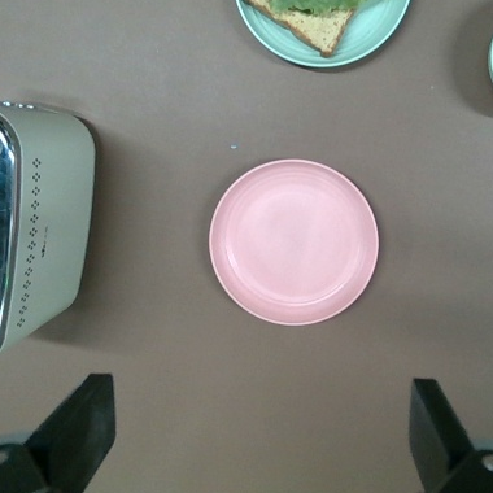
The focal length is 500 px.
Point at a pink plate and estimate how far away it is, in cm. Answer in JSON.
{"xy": [295, 228], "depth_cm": 61.0}
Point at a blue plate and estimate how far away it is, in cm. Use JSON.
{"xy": [375, 21], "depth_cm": 56.3}
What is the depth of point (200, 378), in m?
0.647
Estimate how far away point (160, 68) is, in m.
0.591
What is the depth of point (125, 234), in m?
0.623
